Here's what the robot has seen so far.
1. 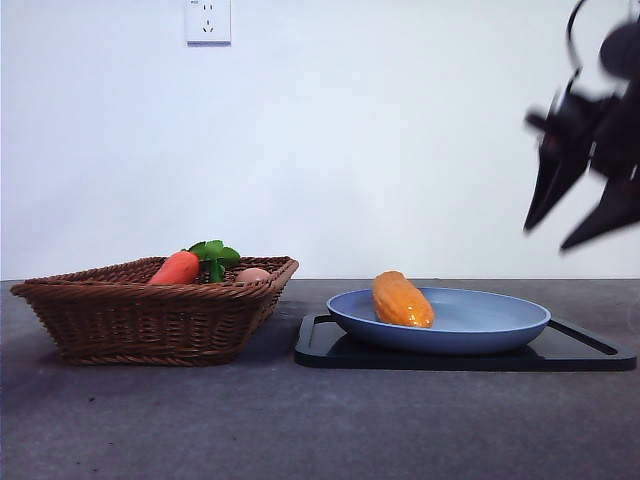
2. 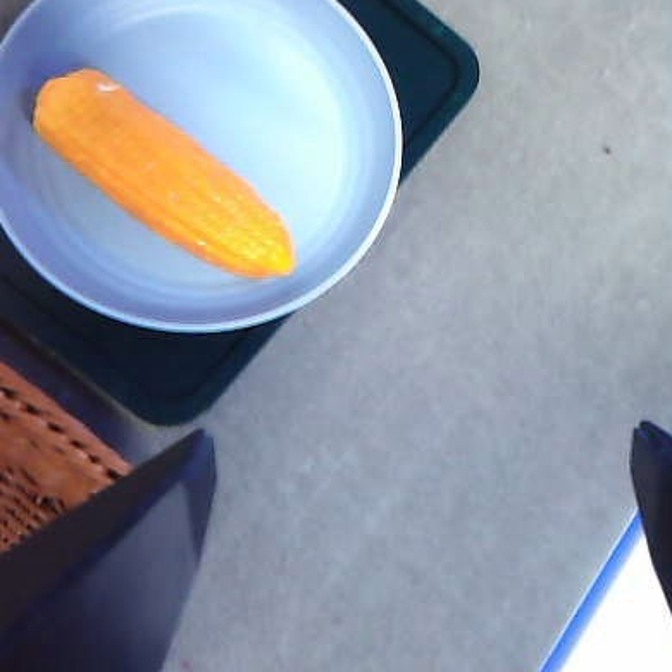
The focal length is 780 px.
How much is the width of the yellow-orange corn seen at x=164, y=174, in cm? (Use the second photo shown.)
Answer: I'd estimate 4.6 centimetres.
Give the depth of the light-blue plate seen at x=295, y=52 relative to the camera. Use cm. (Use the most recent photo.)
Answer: Roughly 43.9 centimetres.
